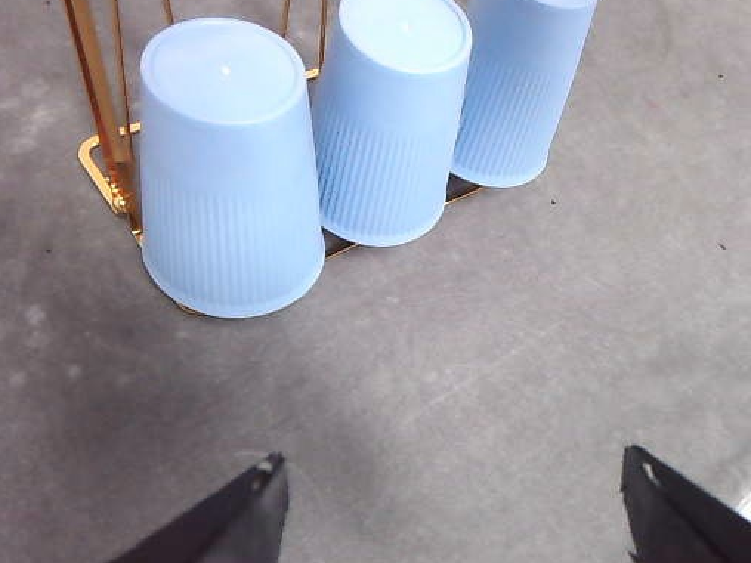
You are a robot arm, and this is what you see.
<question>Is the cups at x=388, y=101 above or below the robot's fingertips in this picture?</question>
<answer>Above.</answer>
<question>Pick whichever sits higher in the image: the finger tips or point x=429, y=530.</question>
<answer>The finger tips.</answer>
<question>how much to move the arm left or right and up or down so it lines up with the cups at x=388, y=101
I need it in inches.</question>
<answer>Left 1.1 inches, up 2.1 inches.</answer>
